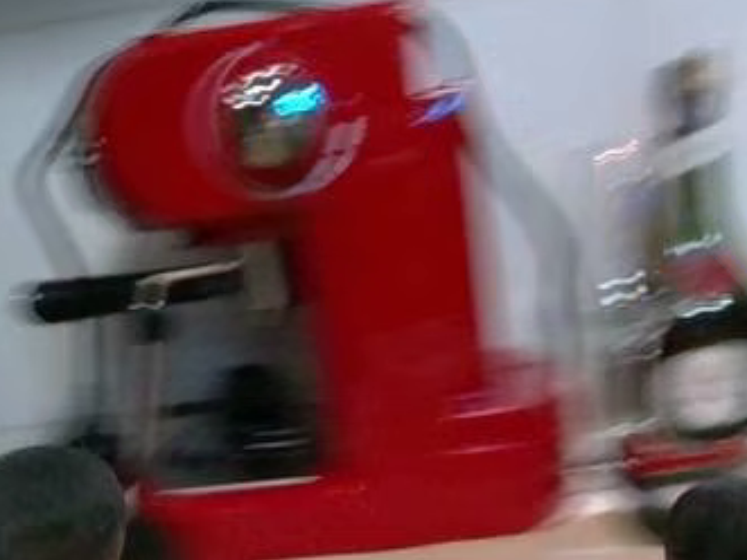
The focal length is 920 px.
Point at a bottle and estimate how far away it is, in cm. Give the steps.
Pixel: (705, 396)
Endpoints: (648, 246), (739, 246)
Size in the image = 739 - 648 = 91 px
True size ≈ 5.6 cm
Distance = focal length × true size / size in the image = 920 × 5.6 / 91 = 56.6 cm
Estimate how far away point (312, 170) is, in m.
0.458
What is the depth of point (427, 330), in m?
0.484
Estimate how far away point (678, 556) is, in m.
0.097
